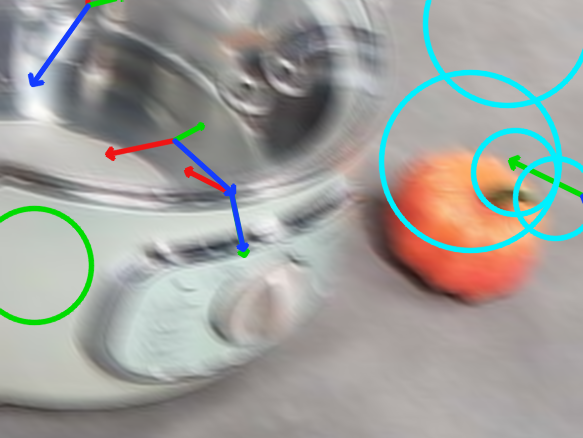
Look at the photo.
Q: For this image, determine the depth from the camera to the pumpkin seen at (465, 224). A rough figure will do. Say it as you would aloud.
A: fifty-one centimetres
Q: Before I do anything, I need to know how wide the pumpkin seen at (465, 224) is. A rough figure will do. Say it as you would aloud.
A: eight centimetres
